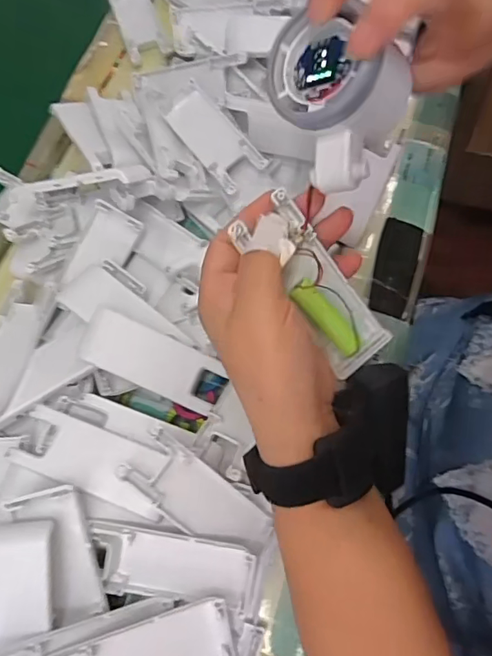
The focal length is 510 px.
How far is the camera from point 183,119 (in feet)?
1.37

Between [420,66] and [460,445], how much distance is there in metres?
0.30

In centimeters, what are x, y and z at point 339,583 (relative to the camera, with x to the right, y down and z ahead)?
(4.8, 12.9, 25.8)

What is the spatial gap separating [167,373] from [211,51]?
0.905ft

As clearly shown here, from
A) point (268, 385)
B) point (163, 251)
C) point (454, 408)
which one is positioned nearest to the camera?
point (268, 385)

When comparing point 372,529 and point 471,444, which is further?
point 471,444

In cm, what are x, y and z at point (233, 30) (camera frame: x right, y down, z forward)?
(-1.1, -25.5, 43.0)

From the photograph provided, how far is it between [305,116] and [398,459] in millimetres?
190

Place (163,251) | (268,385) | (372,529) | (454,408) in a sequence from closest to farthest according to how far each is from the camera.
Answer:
(268,385)
(372,529)
(163,251)
(454,408)

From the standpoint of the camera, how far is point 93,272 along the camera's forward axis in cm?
36.9

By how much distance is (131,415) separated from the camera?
33.7 cm

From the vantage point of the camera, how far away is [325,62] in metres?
0.24

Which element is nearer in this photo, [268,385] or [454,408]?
[268,385]

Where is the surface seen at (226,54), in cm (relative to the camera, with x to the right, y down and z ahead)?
(-1.7, -23.3, 42.7)

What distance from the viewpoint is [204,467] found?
31.8cm

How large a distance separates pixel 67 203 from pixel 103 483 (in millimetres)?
219

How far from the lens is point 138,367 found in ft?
1.13

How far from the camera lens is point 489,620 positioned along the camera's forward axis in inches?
15.68

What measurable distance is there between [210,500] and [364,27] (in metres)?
0.27

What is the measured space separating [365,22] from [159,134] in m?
0.23

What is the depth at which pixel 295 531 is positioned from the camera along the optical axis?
9.98 inches

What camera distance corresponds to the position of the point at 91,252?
38.3 cm
